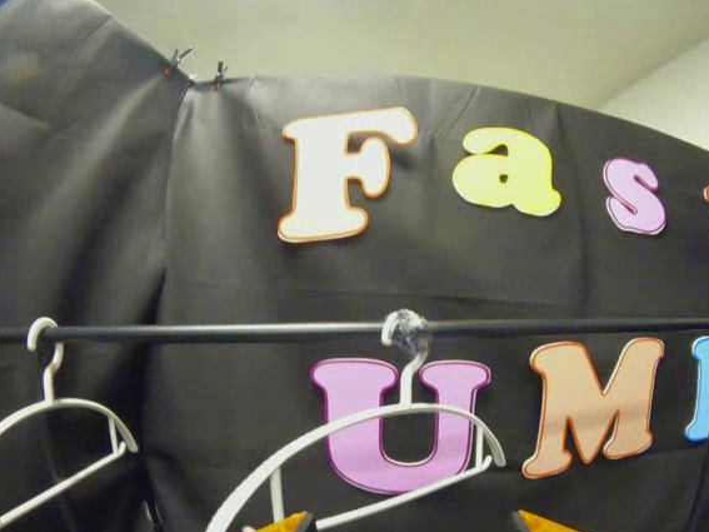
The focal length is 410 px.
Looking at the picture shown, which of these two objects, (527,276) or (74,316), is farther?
(527,276)

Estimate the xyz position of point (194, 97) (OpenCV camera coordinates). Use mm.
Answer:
(-411, -494, 870)

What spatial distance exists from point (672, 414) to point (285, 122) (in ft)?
3.643

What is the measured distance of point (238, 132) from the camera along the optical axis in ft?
2.743

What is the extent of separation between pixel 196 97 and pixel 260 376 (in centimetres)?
77.3

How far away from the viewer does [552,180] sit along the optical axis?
2.555ft

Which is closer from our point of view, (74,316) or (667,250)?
(74,316)

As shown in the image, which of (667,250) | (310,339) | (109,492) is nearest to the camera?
(310,339)

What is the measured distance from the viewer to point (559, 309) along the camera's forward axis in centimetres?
68.3

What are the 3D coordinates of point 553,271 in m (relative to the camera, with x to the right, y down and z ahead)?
(0.382, 0.000, 0.709)

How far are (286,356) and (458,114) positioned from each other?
27.31 inches

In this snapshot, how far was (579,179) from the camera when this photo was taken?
2.570 feet

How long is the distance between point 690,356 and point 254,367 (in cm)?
91.0

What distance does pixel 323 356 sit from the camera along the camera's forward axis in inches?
26.42

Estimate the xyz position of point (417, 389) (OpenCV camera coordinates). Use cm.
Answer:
(10.4, 23.9, 64.3)

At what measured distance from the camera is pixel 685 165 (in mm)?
812

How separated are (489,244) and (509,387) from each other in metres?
0.305

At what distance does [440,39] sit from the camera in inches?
83.37

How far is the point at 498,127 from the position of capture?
32.66 inches

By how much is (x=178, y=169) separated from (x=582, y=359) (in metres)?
0.914

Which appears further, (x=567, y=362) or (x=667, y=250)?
(x=667, y=250)

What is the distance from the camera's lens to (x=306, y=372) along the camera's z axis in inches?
26.04

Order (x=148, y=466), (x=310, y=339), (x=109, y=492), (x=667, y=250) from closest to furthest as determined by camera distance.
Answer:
1. (x=310, y=339)
2. (x=109, y=492)
3. (x=148, y=466)
4. (x=667, y=250)
